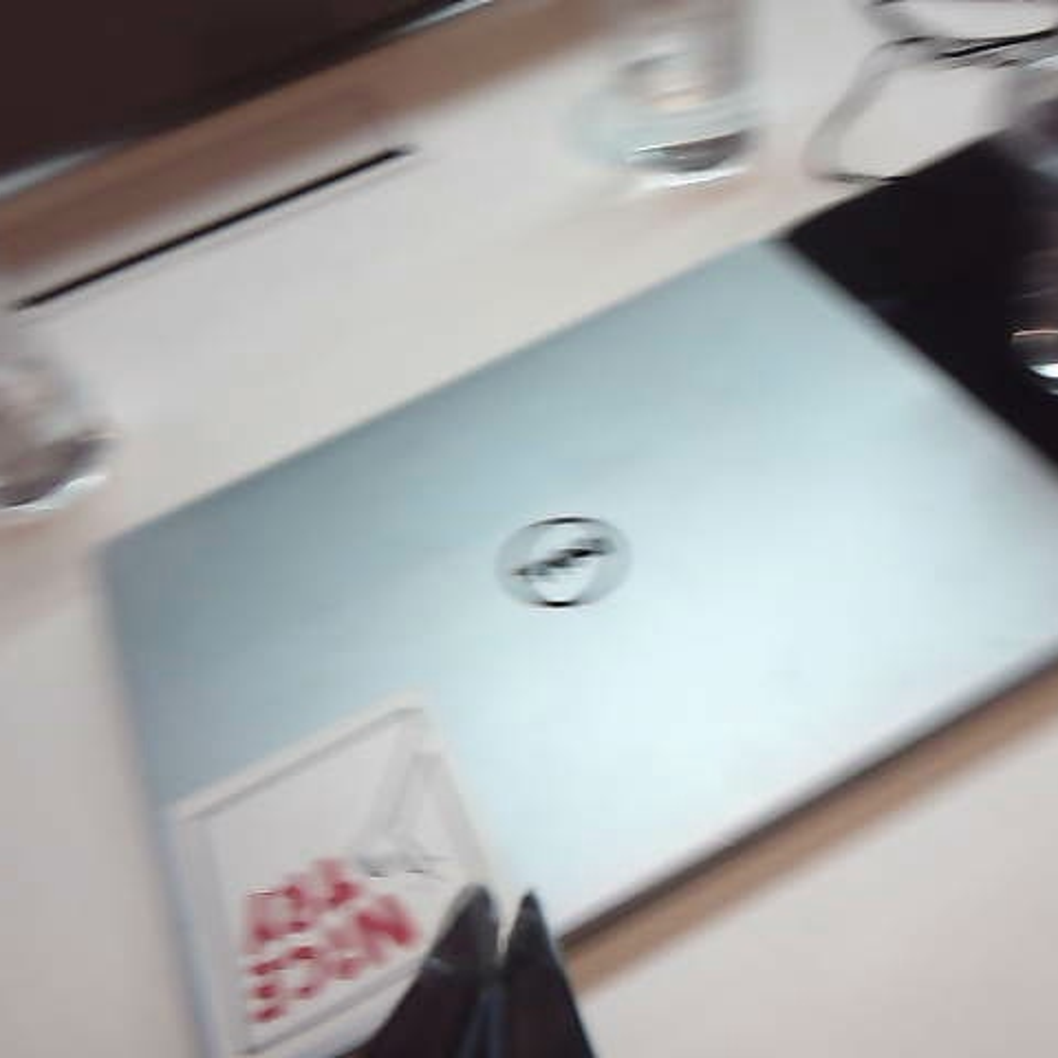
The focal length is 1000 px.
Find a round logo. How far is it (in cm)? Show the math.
Position in the image: (560, 560)
Opposite edges: (498, 569), (627, 554)
Size in pixels = sqrt((627 - 498)**2 + (569 - 554)**2) = 130 px
True size ~ 4.8 cm
Distance from the camera = focal length * true size / size in pixels = 1000 * 4.8 / 130 = 36.9 cm
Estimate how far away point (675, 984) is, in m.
0.283
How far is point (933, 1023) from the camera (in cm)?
26.6
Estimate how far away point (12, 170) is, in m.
0.636
